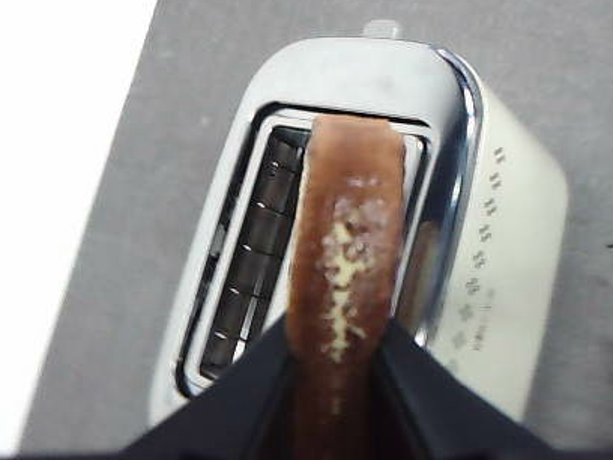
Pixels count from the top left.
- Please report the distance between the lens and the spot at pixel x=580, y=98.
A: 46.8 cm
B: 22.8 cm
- A
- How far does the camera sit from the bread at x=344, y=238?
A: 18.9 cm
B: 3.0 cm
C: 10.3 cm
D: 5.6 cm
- C
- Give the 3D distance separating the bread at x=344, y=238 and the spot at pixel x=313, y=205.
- 0.7 cm
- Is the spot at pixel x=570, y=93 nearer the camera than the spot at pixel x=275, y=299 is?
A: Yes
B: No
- B
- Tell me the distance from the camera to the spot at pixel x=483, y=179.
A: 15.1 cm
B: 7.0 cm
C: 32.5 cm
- C
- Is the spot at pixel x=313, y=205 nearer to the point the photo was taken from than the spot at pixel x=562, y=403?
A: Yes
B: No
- A
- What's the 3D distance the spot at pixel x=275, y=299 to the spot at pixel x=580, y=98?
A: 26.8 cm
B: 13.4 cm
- A
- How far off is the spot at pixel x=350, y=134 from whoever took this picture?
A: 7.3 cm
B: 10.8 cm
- B
